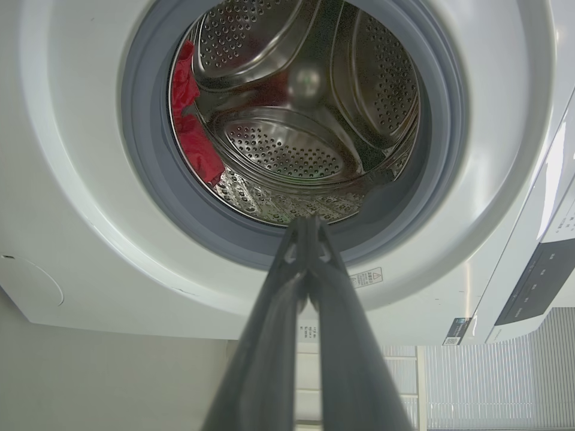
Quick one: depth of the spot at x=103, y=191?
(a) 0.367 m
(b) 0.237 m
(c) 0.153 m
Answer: a
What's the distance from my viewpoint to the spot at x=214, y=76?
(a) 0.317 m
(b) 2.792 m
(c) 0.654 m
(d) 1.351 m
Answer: c
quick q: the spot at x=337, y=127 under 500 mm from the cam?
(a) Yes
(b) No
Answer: b
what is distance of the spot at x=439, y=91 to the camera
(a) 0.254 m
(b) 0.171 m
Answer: a
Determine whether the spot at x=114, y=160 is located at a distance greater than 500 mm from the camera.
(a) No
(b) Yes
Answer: a
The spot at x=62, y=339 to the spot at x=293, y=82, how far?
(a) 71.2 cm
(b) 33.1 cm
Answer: a
